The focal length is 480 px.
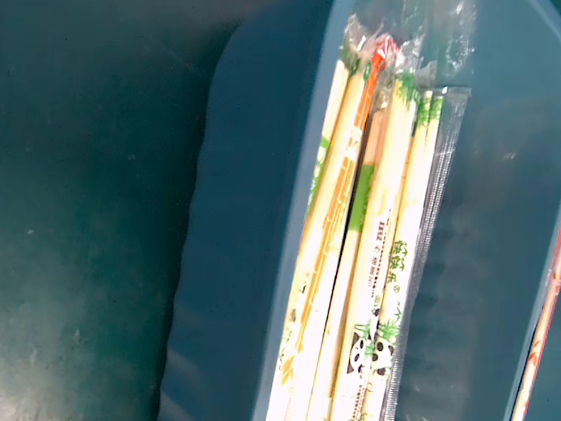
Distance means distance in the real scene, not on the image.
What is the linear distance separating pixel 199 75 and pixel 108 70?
3.4 centimetres

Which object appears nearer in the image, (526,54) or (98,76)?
(98,76)

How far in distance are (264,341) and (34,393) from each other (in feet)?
0.26

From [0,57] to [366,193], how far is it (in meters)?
0.14

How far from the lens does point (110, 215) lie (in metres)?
0.15

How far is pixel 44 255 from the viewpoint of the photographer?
135 mm

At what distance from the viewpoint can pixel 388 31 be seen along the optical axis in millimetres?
193

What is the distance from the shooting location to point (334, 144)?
0.635 ft

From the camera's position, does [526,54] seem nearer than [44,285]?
No

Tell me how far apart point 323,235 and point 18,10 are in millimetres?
124

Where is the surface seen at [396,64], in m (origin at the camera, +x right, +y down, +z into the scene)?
(0.043, -0.051, 0.209)

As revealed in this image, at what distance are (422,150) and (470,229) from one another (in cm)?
5.4

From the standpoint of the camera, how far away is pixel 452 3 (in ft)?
0.60

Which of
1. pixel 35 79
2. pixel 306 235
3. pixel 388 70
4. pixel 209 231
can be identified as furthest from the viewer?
pixel 388 70

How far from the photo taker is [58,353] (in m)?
0.14

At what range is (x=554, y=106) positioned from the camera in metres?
0.22

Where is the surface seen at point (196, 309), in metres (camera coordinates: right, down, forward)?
(-0.028, 0.031, 0.150)

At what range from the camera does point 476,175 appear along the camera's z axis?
24.9 centimetres

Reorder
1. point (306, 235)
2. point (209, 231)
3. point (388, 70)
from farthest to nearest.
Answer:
point (388, 70)
point (306, 235)
point (209, 231)

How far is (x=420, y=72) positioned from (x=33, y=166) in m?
0.16

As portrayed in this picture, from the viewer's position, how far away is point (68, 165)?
0.456 ft

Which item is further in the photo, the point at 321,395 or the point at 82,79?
the point at 321,395

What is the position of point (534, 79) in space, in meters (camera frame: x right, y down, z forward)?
(0.096, -0.045, 0.216)
